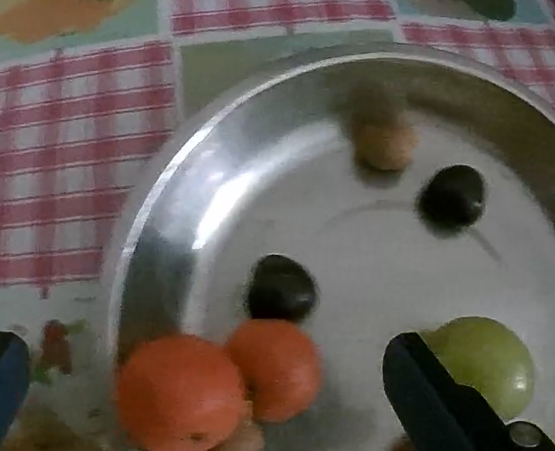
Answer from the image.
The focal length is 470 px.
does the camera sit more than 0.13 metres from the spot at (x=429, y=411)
No
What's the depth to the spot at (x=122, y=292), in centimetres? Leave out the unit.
15.0
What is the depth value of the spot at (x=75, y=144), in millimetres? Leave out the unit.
199
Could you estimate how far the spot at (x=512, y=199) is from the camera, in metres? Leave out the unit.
0.200
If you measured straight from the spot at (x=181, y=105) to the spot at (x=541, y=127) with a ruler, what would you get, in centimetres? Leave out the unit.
16.8
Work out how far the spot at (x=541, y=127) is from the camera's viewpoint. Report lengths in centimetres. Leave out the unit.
18.8
